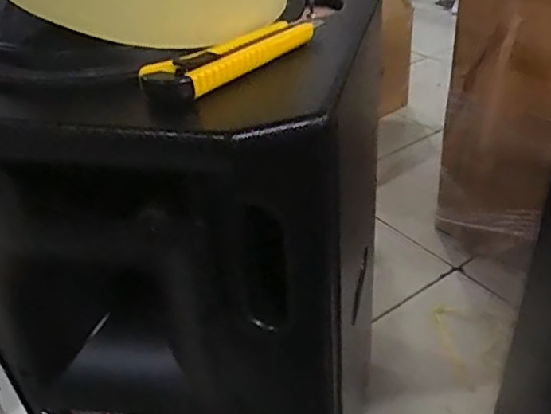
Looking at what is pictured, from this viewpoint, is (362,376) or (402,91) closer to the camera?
(362,376)

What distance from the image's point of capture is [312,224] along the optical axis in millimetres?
415

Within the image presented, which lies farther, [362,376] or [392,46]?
[392,46]

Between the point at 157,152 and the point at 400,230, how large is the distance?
2.776 feet

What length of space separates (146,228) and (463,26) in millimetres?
731

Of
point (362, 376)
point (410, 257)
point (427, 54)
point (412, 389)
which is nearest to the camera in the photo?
point (362, 376)

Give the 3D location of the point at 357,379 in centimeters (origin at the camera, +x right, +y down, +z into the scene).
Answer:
(11.3, 23.6, 75.9)

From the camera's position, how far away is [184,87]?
340mm

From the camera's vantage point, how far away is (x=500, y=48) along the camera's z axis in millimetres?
881

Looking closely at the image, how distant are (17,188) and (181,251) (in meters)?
0.126

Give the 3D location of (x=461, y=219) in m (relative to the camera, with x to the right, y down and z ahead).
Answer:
(0.368, 0.024, 1.097)

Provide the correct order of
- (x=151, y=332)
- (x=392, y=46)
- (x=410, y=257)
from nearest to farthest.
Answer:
1. (x=151, y=332)
2. (x=410, y=257)
3. (x=392, y=46)

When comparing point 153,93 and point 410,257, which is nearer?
point 153,93

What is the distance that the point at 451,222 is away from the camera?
1.117m

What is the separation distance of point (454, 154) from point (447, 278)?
0.233m

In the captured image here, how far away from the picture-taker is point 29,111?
360 mm

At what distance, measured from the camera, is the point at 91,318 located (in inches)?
18.43

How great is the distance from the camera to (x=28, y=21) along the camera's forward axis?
40.8cm

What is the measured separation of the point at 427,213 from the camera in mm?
1158

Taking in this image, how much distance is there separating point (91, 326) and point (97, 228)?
106 mm

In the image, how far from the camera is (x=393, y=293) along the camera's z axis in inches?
40.82

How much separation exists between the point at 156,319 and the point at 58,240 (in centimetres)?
10.5

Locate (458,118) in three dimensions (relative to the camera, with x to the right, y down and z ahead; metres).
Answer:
(0.330, -0.160, 1.001)
